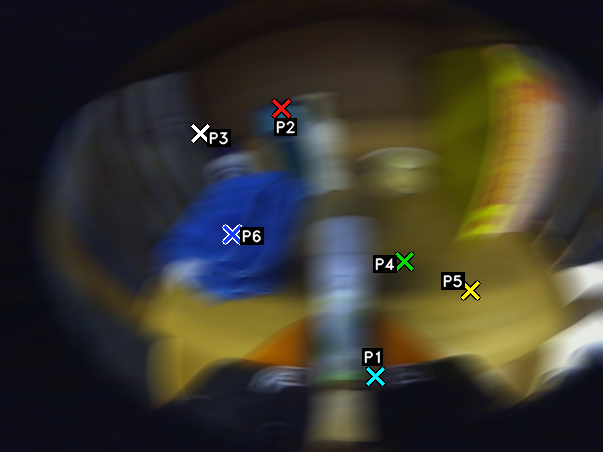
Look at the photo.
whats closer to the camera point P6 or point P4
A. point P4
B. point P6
B

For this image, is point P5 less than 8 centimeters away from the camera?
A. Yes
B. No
B

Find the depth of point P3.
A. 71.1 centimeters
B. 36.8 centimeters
B

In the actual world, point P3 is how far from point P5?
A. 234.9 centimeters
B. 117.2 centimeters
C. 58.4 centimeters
C

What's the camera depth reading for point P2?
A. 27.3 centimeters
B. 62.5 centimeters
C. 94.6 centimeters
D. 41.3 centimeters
A

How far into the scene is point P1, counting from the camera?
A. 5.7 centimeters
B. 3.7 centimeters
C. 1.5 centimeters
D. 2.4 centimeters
A

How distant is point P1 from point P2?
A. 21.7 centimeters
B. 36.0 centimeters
B

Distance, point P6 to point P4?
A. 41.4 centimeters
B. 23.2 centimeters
B

